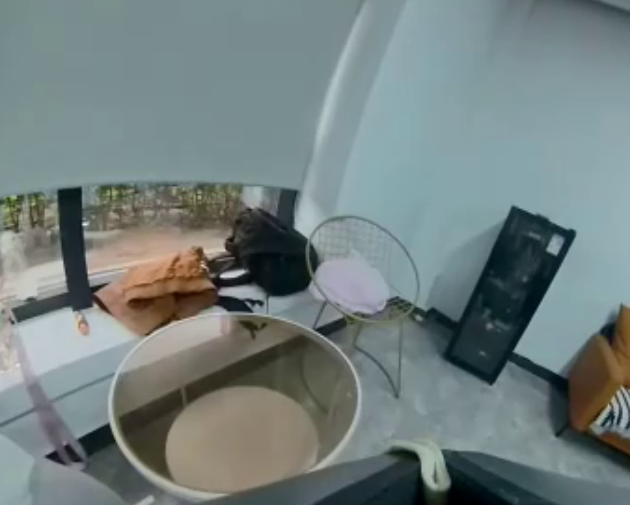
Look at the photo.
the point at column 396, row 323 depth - 6 feet.
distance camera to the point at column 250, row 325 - 3 feet.
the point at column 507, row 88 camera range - 5 feet.
